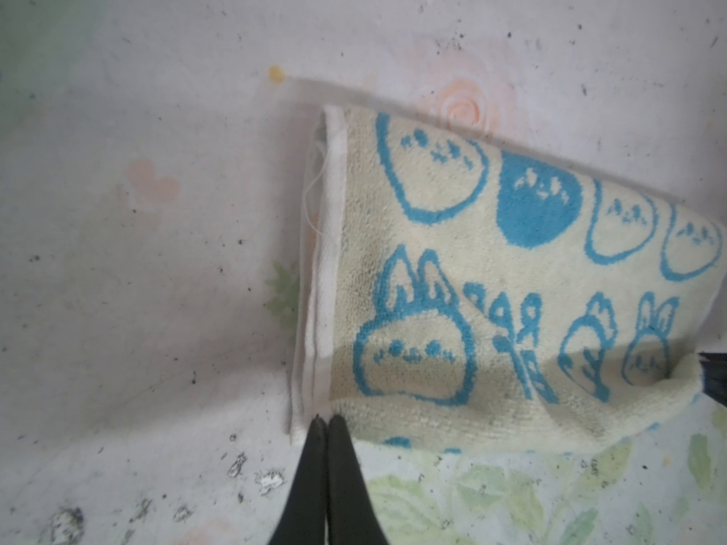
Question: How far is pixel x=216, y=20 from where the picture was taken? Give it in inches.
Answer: 4.0 in.

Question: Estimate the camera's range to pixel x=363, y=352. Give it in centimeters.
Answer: 11.5 cm.

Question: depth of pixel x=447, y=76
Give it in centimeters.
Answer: 14.3 cm.

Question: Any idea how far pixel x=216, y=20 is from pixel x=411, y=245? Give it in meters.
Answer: 0.103 m.

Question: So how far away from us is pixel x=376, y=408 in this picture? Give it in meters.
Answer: 0.105 m.

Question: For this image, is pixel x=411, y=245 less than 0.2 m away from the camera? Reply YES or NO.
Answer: YES.

